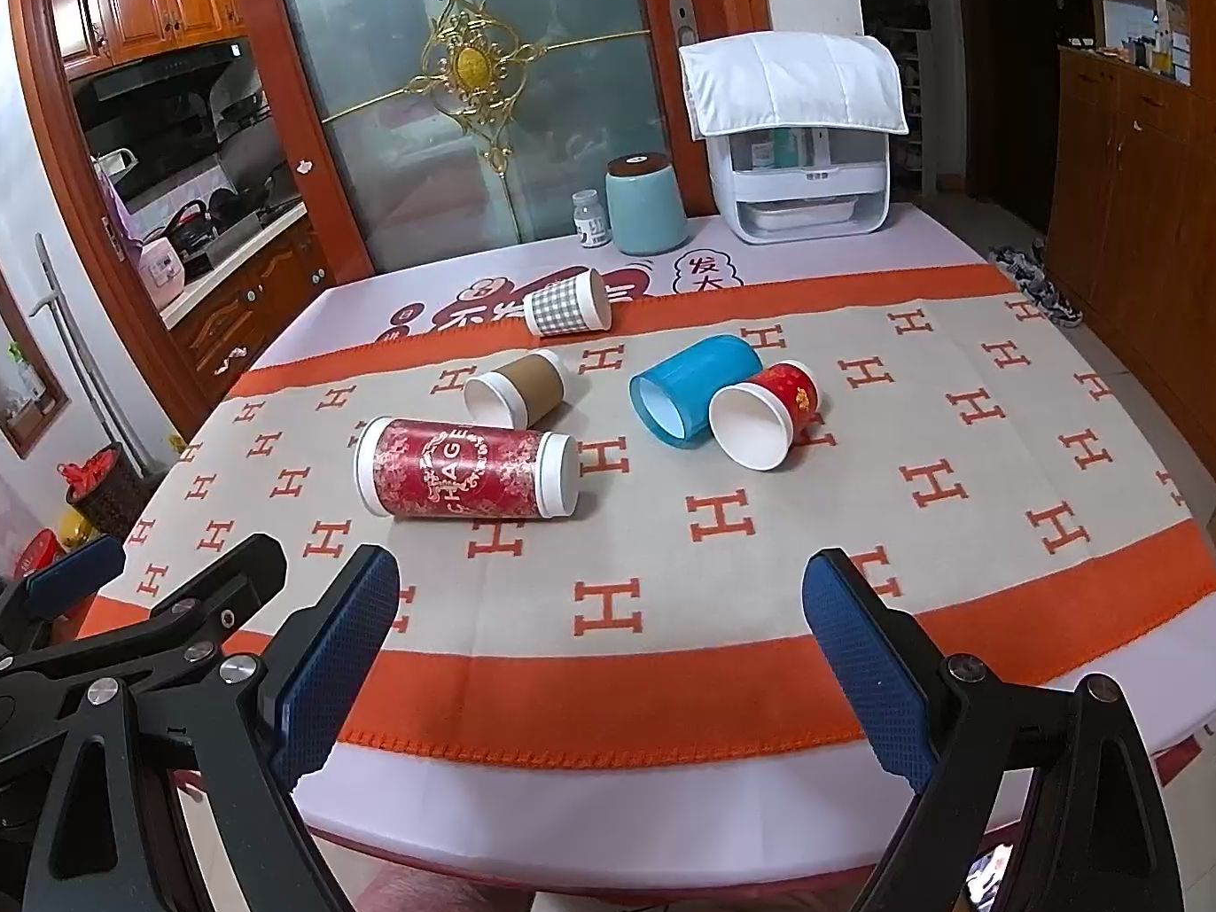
<question>Which way should the tall red patterned cup @ (411, 468) slide to reach the nearer side edge of the photo, left or right?
Options: left | right</question>
<answer>left</answer>
<question>After rotating the frame by 180°, which direction from the tall red patterned cup @ (411, 468), right or left, would you look to find the blue cup @ (673, 396)?
Options: left | right</question>
<answer>left</answer>
<question>Is a rightward move in the image the correct choice for getting from the brown paper cup @ (520, 392) to the small red cup @ (756, 416)?
Options: yes | no</question>
<answer>yes</answer>
<question>To reach the brown paper cup @ (520, 392) starting at the small red cup @ (756, 416), which would be the wrong way to move in the image, right or left?
Options: left | right</question>
<answer>right</answer>
